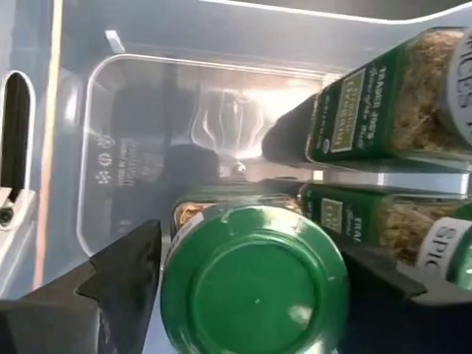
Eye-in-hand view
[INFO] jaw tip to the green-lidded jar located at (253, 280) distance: 0.038 meters
